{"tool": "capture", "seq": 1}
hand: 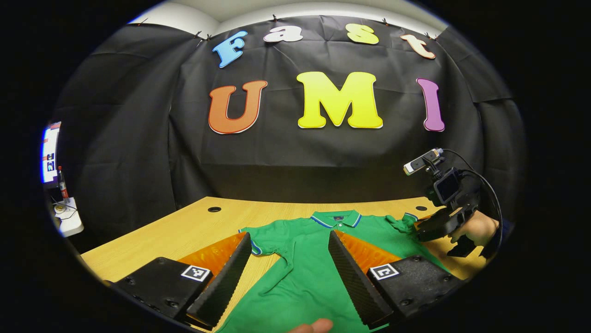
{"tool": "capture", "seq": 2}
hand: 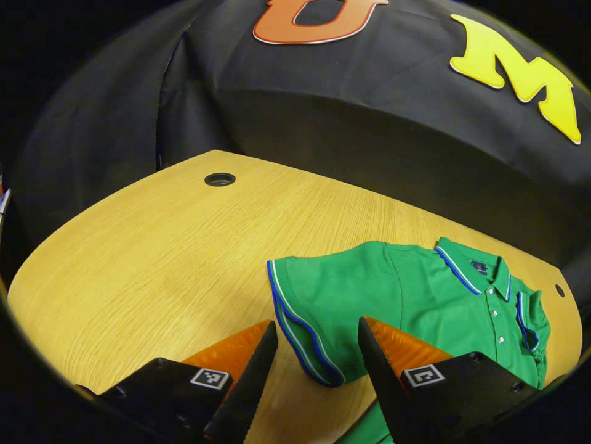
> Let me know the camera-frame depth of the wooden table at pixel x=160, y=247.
That's 6.4 in.
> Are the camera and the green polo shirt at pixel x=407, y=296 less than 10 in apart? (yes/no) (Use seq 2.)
Yes.
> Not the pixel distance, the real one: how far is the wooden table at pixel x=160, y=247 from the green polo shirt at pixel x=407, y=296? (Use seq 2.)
Roughly 9.8 in in a straight line.
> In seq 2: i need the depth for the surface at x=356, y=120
Approximately 11.0 in.
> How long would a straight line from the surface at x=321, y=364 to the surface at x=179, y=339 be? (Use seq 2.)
Estimated: 4.1 in.
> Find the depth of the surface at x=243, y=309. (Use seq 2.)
5.2 in.
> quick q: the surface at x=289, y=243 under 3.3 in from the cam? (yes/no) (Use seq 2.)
No.
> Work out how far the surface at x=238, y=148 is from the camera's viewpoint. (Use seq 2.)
15.9 in or so.
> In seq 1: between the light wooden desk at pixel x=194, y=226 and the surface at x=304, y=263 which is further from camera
The more distant is the light wooden desk at pixel x=194, y=226.
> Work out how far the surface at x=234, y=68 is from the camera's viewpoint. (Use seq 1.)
Close to 21.3 in.
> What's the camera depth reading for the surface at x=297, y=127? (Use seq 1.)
It's about 21.6 in away.
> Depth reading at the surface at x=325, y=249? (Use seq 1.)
I'd say 10.9 in.
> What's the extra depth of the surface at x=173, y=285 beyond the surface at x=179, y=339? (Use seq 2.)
Roughly 1.4 in farther from the camera.
